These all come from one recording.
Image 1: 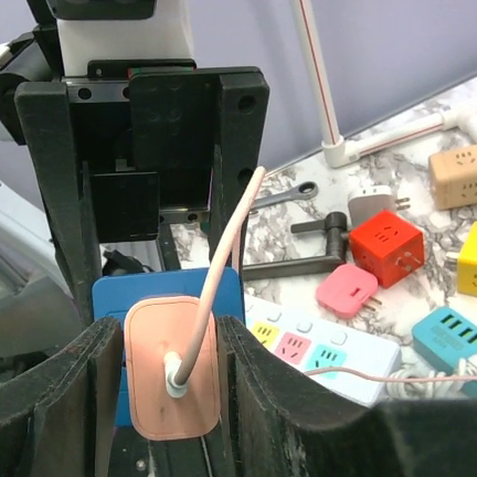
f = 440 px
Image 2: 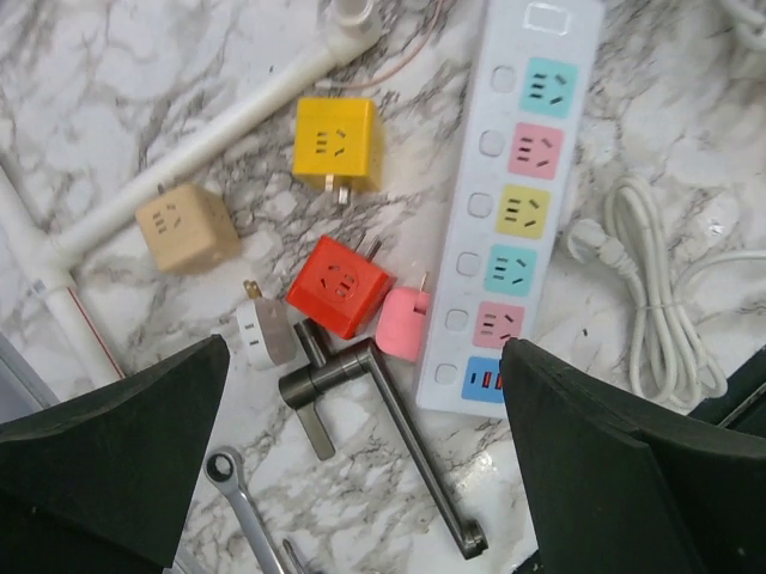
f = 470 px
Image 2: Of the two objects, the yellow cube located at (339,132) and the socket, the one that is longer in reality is the yellow cube.
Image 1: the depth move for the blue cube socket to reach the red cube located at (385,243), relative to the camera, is farther
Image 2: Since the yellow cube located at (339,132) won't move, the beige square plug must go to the right in the image to meet it.
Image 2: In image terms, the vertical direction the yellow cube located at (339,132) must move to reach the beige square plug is down.
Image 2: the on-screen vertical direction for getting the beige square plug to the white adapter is down
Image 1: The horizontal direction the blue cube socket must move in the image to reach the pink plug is right.
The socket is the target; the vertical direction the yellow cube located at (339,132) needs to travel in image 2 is down.
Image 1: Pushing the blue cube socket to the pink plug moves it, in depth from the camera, farther
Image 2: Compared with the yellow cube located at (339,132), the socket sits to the right in the photo.
